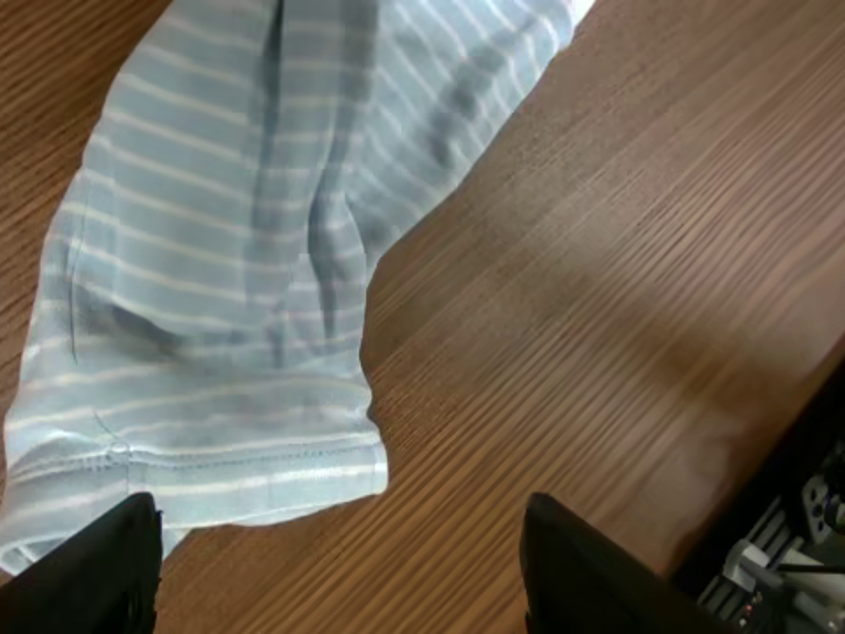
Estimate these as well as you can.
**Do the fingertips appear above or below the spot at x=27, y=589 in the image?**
above

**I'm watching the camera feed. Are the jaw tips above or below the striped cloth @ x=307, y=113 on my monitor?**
below

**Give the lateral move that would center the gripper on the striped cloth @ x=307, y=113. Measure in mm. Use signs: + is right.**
-12

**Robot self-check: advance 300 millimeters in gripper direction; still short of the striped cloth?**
no

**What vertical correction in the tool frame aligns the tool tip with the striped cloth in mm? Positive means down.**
-50

